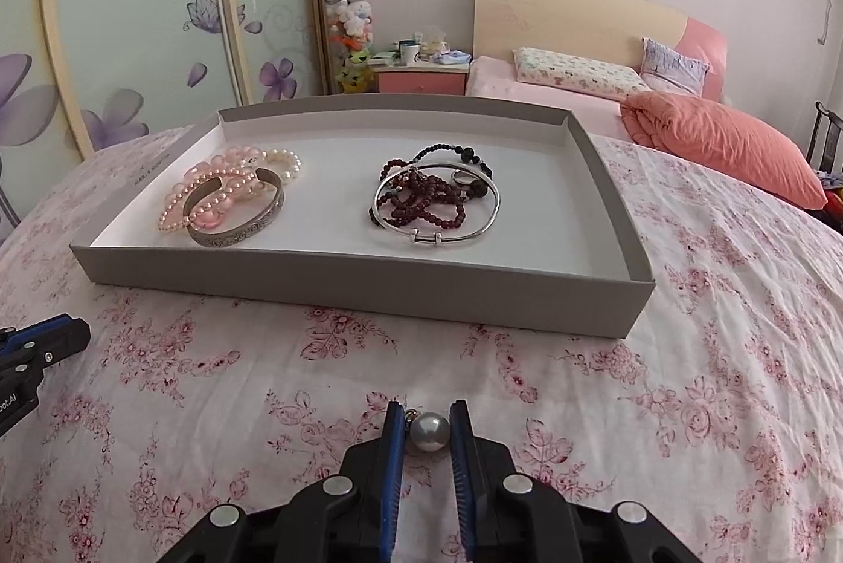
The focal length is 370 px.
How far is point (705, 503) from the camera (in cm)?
10.0
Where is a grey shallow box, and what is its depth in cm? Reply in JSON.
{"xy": [560, 261], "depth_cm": 17.9}
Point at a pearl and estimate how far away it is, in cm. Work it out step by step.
Position in the image: (429, 430)
Edges: (429, 412), (429, 452)
Apparent size = 452 - 412 = 40 px
Actual size: about 1.3 cm
Depth = focal length * actual size / apparent size = 370 * 1.3 / 40 = 12.0 cm
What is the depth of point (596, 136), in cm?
30.2
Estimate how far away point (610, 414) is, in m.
0.13
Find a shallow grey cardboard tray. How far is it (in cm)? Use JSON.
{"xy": [453, 291], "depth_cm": 14.0}
